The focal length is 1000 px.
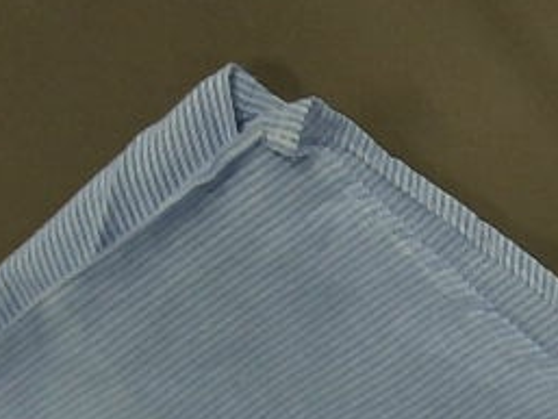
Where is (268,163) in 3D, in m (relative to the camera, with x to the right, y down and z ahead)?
(-0.003, -0.012, 0.271)

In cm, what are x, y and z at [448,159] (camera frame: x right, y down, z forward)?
(4.7, -1.4, 27.7)

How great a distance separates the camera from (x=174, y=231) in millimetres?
277

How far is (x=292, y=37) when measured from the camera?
0.280 meters

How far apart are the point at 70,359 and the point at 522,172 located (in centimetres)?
13.9

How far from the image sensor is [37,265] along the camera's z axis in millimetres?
287

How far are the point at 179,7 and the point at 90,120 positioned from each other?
4.1 centimetres

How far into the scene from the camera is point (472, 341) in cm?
26.9

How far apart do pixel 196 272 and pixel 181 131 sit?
3.9cm

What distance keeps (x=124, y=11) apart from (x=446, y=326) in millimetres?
125

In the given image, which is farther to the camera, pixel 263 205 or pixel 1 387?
pixel 1 387

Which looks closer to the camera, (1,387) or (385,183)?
(385,183)

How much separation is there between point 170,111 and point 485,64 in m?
0.087

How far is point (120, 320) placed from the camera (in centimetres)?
28.5

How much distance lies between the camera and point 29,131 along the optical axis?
298mm

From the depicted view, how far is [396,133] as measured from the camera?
27.8 cm

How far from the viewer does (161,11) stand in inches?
11.26

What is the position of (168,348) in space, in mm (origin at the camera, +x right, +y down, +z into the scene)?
(-31, 39, 285)

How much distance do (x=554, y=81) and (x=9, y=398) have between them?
0.591ft

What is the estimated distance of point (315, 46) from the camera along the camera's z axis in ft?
0.915
